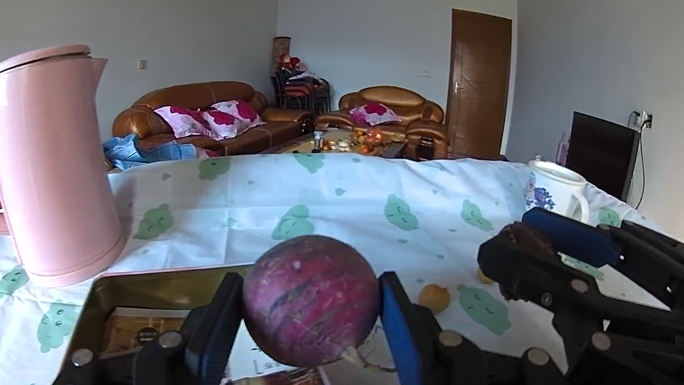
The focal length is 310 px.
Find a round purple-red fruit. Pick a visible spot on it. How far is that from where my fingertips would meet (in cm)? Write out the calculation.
Where the fingertips would meet: at (310, 281), depth ≈ 13.1 cm
Round purple-red fruit: at (311, 300), depth ≈ 9.2 cm
Forward = object depth - fingertip depth = 9.2 - 13.1 = -3.9 cm
Right of the fingertips ≈ 0.0 cm
Down from the fingertips ≈ -0.4 cm
Total distance = √(forward² + right² + down²) = √((-3.9)² + 0.0² + (-0.4)²) = 3.9 cm
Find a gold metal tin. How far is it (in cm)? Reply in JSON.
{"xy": [157, 285], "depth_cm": 21.4}
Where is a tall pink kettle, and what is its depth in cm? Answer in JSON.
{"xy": [51, 168], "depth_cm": 21.0}
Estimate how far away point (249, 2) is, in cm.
356.4
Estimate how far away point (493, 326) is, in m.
0.217
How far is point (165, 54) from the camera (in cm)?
257.9
